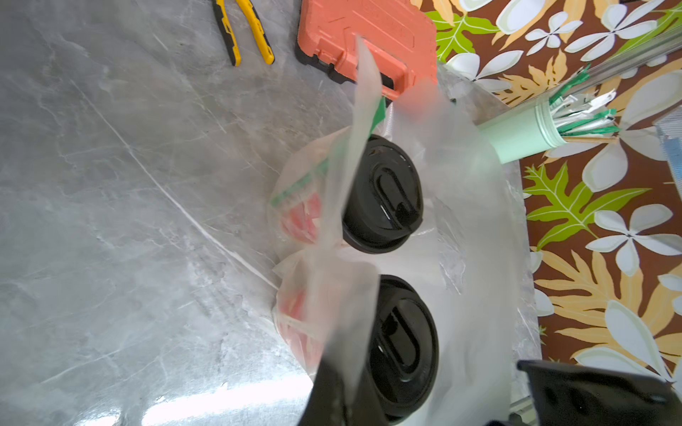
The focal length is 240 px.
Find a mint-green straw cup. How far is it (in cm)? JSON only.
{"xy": [522, 134], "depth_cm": 49.3}
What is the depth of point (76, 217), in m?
0.222
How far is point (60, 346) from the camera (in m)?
0.206
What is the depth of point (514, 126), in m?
0.501
